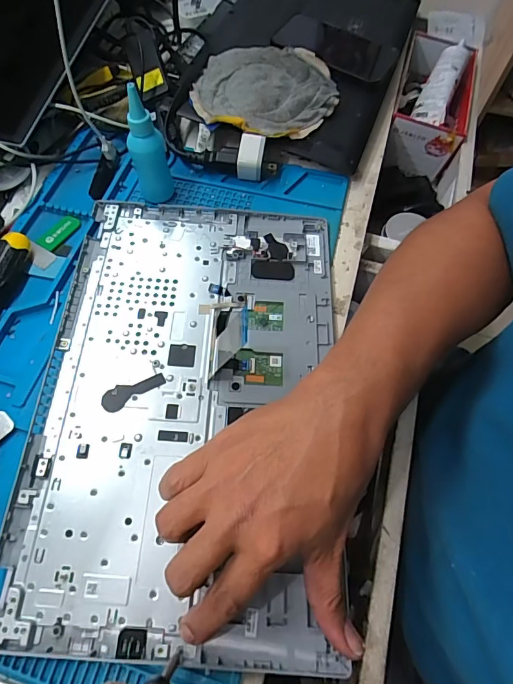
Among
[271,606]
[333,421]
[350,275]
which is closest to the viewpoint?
[333,421]

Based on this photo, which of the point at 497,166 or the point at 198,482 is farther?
the point at 497,166

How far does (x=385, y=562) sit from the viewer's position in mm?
342

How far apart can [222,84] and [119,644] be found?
1.721 feet

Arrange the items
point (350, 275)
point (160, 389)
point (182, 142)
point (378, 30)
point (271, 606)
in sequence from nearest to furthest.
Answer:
point (271, 606) → point (160, 389) → point (350, 275) → point (182, 142) → point (378, 30)

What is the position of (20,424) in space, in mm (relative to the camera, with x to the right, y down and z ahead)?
(-190, 65, 345)

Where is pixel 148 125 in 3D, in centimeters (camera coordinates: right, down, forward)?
(-9.9, -19.9, 37.3)

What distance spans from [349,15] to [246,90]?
206 millimetres

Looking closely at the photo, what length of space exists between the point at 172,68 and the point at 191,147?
12.9 cm

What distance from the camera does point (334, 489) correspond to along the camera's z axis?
26.1 centimetres

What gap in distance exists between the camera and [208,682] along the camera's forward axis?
28.8cm

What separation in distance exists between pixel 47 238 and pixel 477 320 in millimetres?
403

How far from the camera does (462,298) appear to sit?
12.65 inches

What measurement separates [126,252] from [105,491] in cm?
21.4

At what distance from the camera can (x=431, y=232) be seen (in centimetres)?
35.3

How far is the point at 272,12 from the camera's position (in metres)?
0.555

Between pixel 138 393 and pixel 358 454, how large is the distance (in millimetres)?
181

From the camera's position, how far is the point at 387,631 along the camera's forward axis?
0.324 metres

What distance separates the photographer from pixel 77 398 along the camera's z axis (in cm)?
35.0

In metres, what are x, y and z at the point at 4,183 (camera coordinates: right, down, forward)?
(-0.281, -0.177, 0.452)

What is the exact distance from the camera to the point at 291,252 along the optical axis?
1.365ft

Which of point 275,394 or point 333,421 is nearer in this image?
point 333,421

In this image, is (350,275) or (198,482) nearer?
(198,482)
